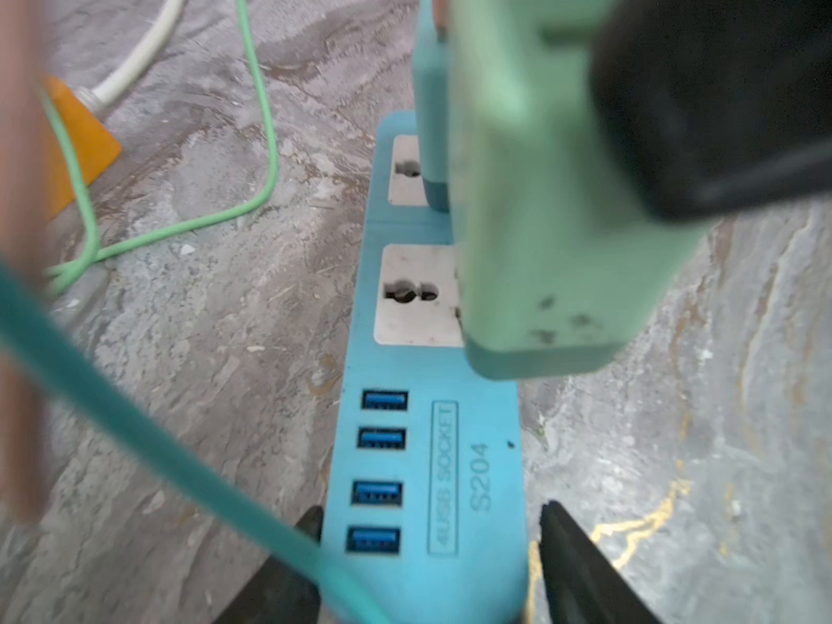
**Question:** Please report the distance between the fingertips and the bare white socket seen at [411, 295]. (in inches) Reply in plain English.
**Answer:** The separation between the fingertips and the bare white socket seen at [411, 295] measures 2.3 in.

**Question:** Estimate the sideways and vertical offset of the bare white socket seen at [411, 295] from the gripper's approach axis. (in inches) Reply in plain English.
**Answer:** The alignment correction needed for the bare white socket seen at [411, 295] in the tool frame is 0.3 in left and 1.8 in up.

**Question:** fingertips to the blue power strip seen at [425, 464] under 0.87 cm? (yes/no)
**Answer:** no

